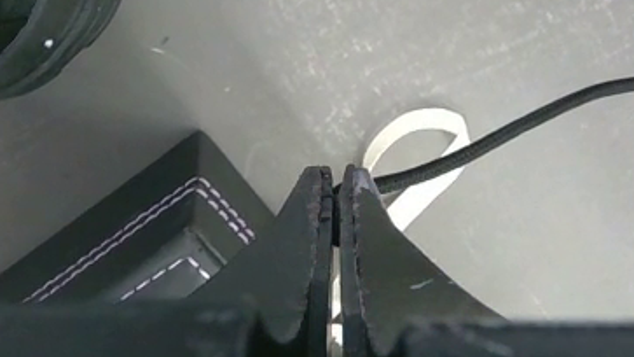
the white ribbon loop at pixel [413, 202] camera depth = 27.4 cm
